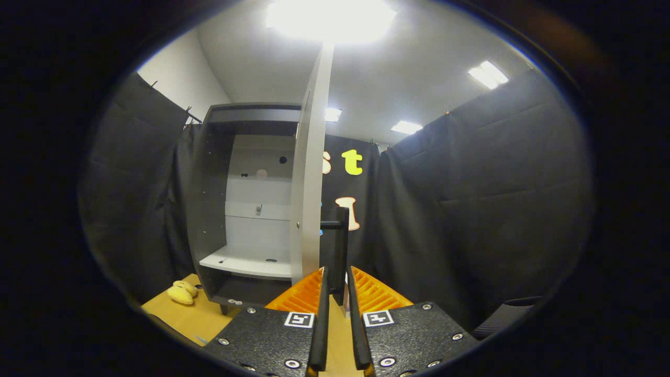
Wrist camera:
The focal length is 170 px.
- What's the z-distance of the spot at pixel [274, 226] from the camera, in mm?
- Estimated at 727 mm.
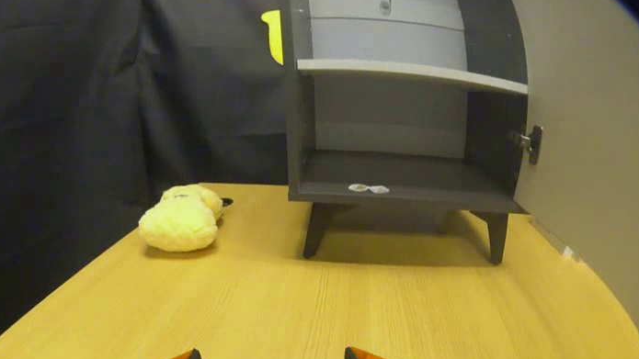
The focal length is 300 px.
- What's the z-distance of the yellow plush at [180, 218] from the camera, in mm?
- Estimated at 441 mm.
